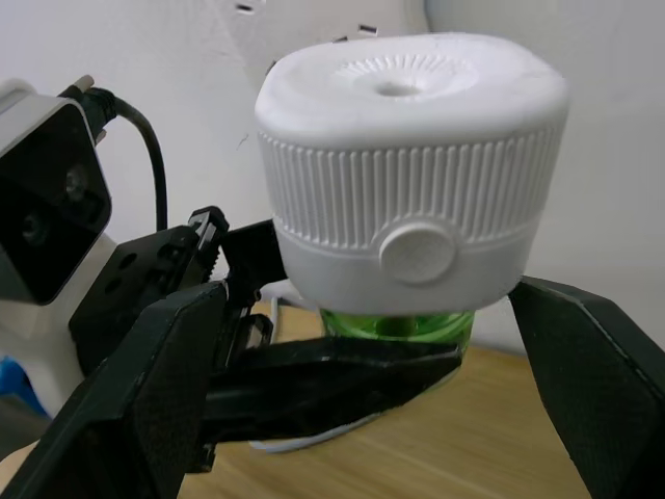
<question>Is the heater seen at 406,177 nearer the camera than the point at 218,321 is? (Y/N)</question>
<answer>Y.</answer>
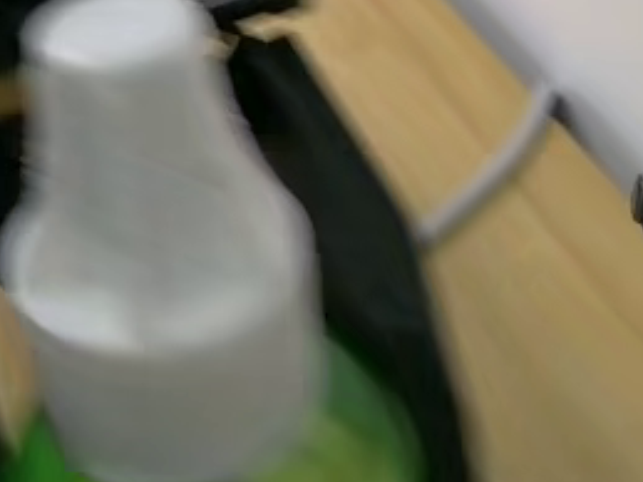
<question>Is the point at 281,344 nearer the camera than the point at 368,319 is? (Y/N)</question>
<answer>Y.</answer>
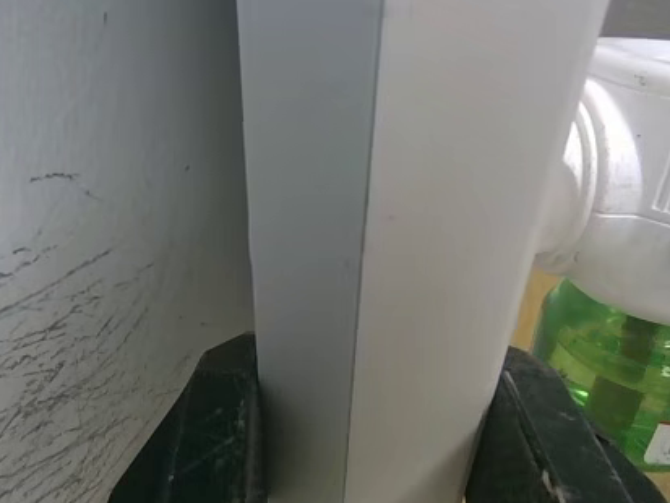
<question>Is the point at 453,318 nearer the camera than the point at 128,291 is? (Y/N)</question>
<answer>Y.</answer>
